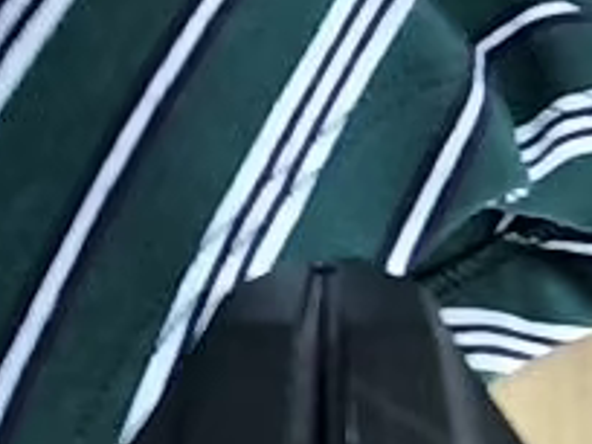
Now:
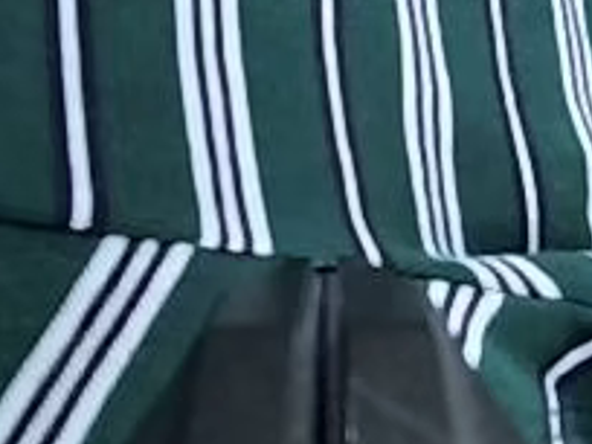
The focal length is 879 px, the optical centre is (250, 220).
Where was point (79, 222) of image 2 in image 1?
out of view
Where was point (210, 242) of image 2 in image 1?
out of view
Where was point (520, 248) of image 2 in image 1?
out of view
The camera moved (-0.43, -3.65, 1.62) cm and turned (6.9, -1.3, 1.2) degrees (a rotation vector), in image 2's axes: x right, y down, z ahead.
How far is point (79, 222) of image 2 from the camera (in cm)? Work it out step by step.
Match in image 1: out of view, so can't triangulate
Depth by eye ≈ 10.8 cm
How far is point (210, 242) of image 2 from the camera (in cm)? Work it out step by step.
Match in image 1: out of view, so can't triangulate
Depth by eye ≈ 11.8 cm
